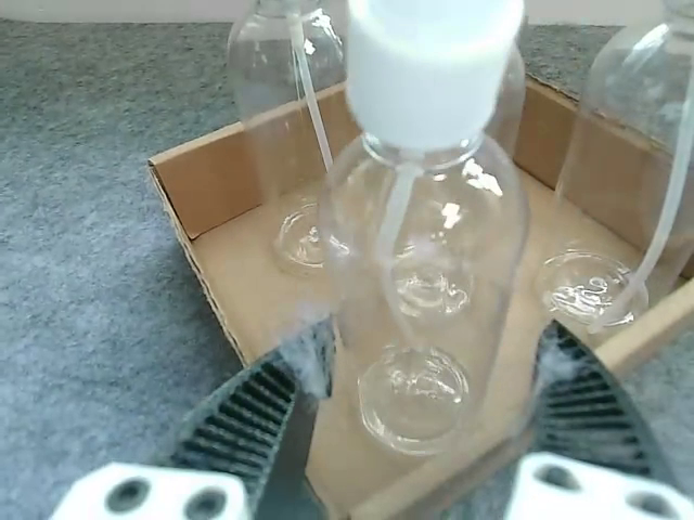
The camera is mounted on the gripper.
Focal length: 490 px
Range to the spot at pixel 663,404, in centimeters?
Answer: roughly 16 cm
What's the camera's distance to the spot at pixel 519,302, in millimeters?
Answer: roughly 185 mm
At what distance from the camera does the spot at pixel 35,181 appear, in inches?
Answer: roughly 10 in
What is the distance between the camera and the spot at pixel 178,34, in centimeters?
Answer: roughly 38 cm
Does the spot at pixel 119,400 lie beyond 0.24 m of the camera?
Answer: no
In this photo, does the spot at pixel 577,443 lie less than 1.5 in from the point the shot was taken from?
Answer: no
